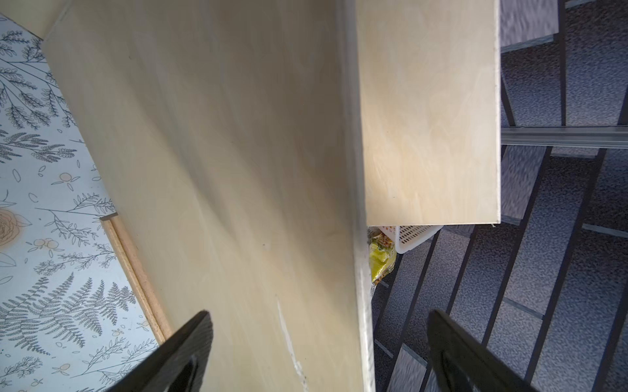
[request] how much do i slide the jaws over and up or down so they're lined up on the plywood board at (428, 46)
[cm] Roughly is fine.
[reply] 8 to the right; 11 up
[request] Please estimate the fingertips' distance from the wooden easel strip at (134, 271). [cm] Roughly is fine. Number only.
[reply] 29
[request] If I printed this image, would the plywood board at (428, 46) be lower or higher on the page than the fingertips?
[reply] higher
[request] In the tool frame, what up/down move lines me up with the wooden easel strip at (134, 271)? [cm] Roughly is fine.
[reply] 11 down
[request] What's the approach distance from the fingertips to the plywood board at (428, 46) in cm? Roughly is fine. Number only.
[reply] 13
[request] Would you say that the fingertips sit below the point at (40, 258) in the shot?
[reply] yes
